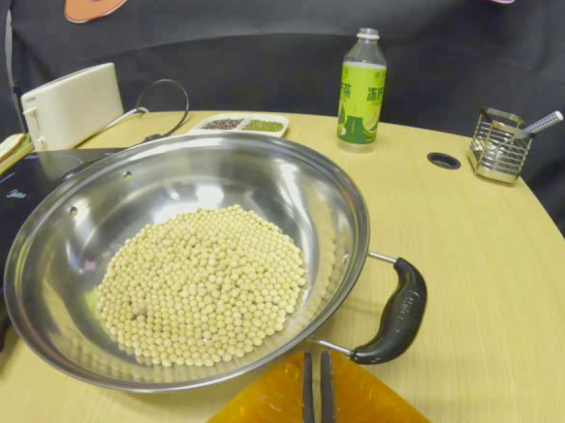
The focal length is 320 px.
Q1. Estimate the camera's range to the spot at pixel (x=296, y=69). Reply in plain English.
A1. The spot at pixel (x=296, y=69) is at a depth of 26.2 in.

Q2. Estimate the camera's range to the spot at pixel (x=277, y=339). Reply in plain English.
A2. The spot at pixel (x=277, y=339) is at a depth of 7.5 in.

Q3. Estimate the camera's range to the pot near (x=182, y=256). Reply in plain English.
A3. The pot near (x=182, y=256) is at a depth of 10.1 in.

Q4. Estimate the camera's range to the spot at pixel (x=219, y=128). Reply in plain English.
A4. The spot at pixel (x=219, y=128) is at a depth of 21.1 in.

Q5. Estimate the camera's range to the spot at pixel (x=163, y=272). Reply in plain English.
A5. The spot at pixel (x=163, y=272) is at a depth of 9.6 in.

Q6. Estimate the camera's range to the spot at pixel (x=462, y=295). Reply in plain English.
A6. The spot at pixel (x=462, y=295) is at a depth of 8.9 in.

